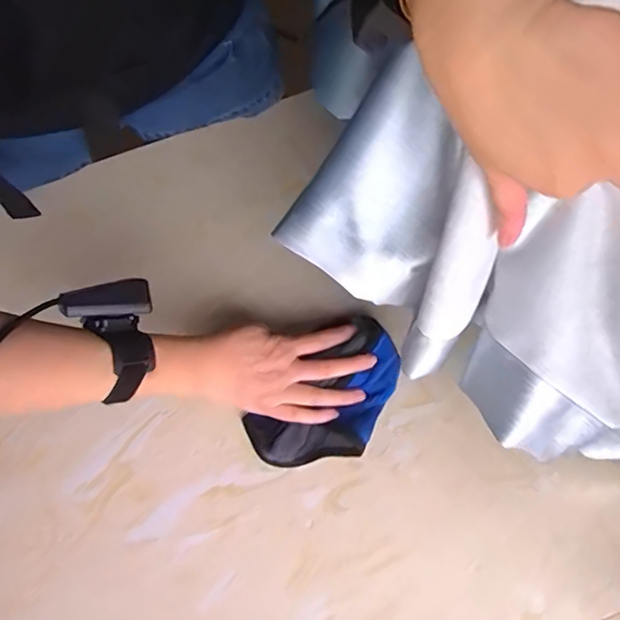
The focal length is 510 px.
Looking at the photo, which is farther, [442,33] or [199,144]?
[199,144]

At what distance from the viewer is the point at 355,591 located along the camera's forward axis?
0.456 m

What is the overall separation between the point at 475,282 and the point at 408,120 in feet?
0.367

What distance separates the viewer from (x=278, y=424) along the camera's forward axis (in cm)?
50.1

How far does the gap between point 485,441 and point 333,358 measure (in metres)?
0.171

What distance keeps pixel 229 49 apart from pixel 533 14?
41.5 centimetres

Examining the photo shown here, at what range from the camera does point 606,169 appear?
0.225 metres

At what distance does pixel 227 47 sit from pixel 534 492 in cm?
54.4

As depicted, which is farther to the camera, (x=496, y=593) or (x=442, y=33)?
(x=496, y=593)

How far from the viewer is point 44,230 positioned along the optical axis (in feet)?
2.037

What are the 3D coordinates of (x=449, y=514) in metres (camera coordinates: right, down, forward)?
(0.132, 0.193, 0.476)

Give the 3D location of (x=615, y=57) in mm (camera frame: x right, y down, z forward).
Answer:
(121, -100, 200)

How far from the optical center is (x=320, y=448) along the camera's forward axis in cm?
50.0

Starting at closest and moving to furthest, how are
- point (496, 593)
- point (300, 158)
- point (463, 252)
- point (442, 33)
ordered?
point (442, 33), point (463, 252), point (496, 593), point (300, 158)

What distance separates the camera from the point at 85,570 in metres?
0.522

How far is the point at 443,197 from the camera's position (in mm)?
342

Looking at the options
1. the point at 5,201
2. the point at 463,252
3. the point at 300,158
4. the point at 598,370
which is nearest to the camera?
the point at 463,252

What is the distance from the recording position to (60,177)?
62.8 centimetres

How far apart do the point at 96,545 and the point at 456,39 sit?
1.771ft

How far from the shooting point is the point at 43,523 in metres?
0.498

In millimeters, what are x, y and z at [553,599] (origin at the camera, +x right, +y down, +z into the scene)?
(219, 260, 449)

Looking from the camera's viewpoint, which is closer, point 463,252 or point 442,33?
point 442,33

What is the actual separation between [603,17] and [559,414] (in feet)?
0.844
